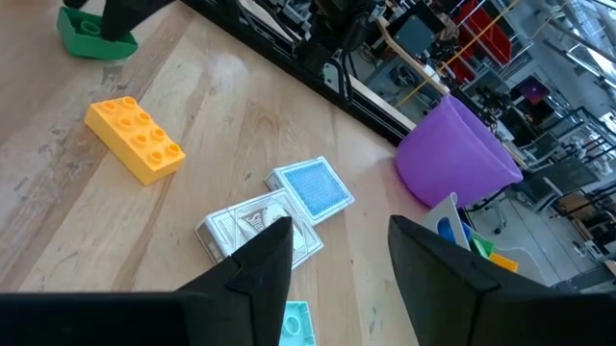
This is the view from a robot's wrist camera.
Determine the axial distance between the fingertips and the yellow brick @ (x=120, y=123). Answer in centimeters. Roughly 11.3 cm.
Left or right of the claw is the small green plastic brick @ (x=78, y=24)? Left.
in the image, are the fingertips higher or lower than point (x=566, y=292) Higher.
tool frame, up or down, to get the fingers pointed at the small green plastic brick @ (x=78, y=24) Up.
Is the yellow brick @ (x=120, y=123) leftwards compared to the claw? Yes.
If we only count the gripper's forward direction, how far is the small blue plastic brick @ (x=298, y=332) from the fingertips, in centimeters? Roughly 6.7 cm.
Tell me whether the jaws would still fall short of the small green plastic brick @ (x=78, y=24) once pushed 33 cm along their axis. No.
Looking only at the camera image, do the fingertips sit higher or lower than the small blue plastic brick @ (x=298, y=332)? Higher.
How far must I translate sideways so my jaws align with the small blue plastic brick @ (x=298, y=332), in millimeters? Left: 19 mm.
